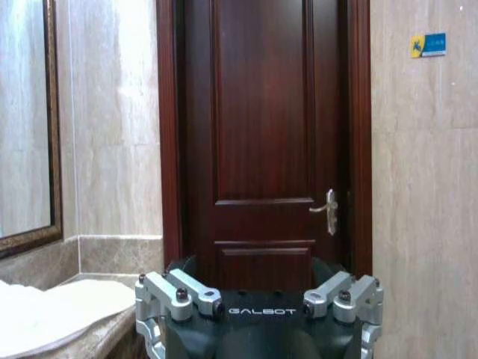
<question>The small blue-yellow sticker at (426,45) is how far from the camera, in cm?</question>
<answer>92 centimetres.</answer>
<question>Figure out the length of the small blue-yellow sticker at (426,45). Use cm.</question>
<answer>13 centimetres.</answer>
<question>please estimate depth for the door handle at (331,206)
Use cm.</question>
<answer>104 centimetres.</answer>
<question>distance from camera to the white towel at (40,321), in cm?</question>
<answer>63 centimetres.</answer>
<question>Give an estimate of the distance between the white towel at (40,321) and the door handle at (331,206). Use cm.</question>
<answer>101 centimetres.</answer>
